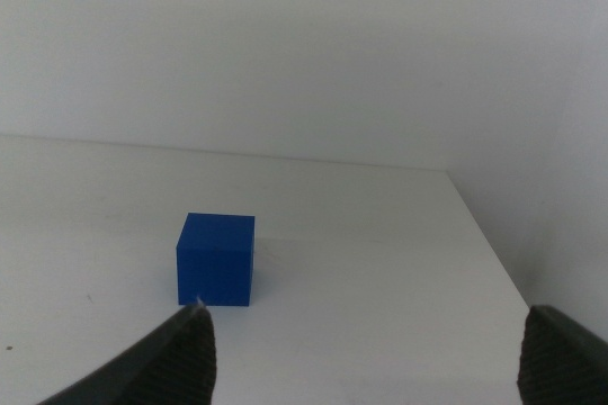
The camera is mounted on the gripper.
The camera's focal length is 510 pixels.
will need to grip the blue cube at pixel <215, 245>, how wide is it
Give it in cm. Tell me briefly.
To grasp the blue cube at pixel <215, 245>, the gripper must open about 5.3 cm.
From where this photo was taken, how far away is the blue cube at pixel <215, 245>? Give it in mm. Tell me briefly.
The blue cube at pixel <215, 245> has a depth from the camera of 363 mm.
